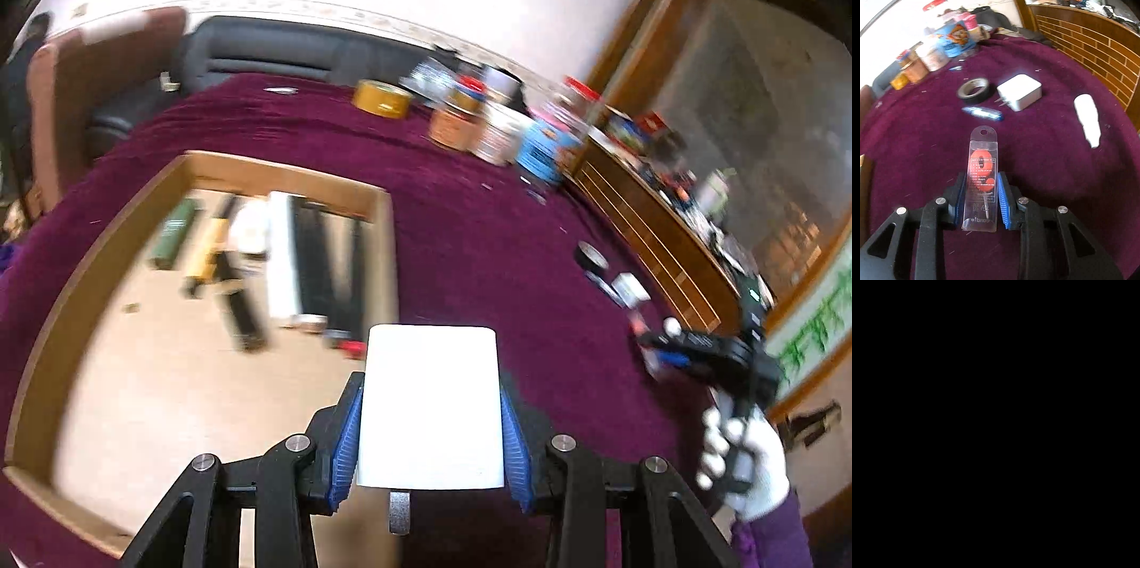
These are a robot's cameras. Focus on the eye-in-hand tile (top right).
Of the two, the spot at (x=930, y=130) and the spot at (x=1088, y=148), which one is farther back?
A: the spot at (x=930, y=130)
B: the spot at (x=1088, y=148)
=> A
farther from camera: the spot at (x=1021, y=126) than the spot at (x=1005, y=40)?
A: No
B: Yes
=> A
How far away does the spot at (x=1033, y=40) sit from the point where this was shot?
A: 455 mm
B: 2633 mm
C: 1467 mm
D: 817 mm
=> D
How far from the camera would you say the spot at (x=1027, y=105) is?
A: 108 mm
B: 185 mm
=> B
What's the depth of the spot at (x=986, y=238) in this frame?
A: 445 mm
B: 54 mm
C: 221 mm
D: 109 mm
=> D
